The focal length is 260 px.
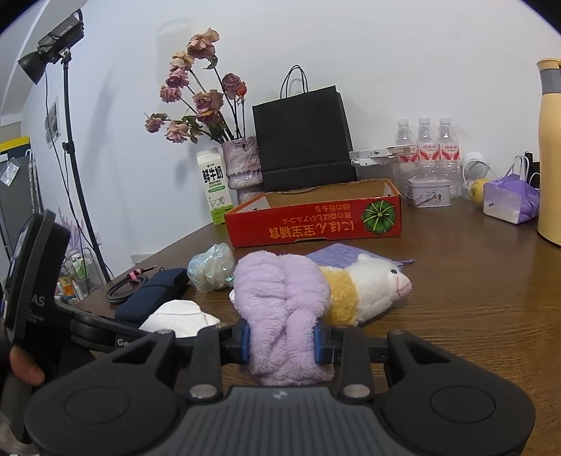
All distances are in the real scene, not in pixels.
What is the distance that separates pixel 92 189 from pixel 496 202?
1896mm

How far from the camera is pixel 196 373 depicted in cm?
6.4

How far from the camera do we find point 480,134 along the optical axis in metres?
0.521

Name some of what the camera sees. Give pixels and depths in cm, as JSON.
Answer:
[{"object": "plush toy", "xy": [364, 291], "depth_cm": 20.9}, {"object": "purple headband", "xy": [281, 297], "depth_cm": 12.8}]

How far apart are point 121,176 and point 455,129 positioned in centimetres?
145.8

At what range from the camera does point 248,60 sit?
27.35 inches

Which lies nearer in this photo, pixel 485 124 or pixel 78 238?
pixel 485 124

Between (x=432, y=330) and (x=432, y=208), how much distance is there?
0.442 meters

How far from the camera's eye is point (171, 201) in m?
1.057

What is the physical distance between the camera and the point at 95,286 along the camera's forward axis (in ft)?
5.300

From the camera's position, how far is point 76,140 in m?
1.224

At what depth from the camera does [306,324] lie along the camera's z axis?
0.373 feet

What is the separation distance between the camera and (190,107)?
2.741ft

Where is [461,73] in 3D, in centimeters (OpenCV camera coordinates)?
(51.1, -51.1, 46.9)

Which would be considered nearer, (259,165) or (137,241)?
(259,165)

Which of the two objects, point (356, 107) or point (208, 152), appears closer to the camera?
point (356, 107)

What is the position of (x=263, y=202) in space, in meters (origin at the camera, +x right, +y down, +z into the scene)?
(-0.046, -0.134, 0.678)

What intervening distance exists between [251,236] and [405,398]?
1.518 ft
